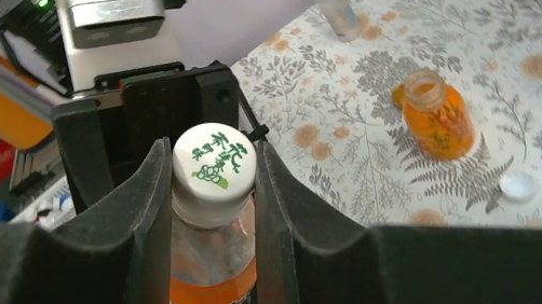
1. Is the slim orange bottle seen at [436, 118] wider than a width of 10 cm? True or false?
false
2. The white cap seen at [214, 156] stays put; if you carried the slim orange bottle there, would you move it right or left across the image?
left
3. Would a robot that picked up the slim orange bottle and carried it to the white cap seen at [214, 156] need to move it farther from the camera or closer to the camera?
closer
